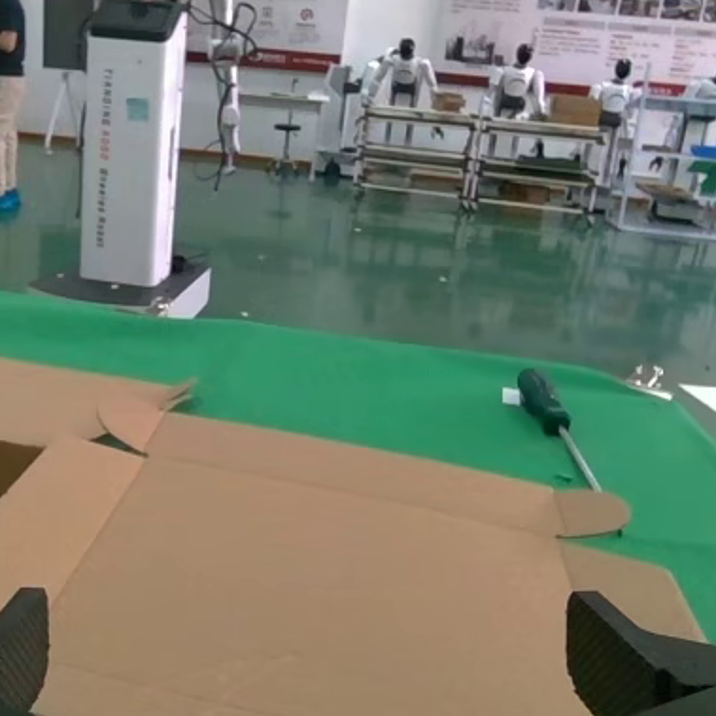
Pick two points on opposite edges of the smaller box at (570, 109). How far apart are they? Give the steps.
Real size ≈ 35.9 cm
Edge pixels: (553, 107), (600, 113)
Apparent size = √((600 − 553)² + (113 − 107)²) = 47 px
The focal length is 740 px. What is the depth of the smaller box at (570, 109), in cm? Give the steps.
Distance = focal length × real size ÷ apparent size = 740 × 35.9 ÷ 47 = 565.2 cm
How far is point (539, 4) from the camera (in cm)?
615.1
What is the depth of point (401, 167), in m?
6.523
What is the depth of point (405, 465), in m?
0.445
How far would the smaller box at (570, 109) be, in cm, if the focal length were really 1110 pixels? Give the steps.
Distance = focal length × real size ÷ apparent size = 1110 × 35.9 ÷ 47 = 847.9 cm
